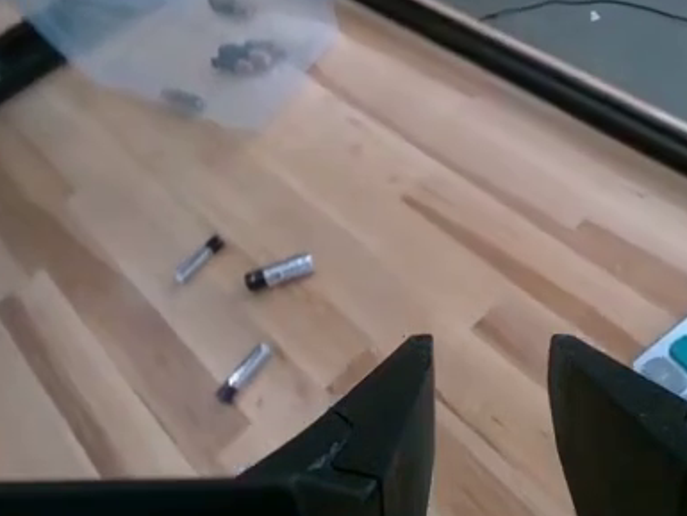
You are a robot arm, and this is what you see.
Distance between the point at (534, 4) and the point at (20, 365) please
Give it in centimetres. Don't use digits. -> one hundred eighty-two centimetres
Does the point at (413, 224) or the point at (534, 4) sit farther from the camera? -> the point at (534, 4)
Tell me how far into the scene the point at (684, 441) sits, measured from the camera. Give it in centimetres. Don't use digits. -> six centimetres
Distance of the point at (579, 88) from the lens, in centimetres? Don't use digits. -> forty-two centimetres
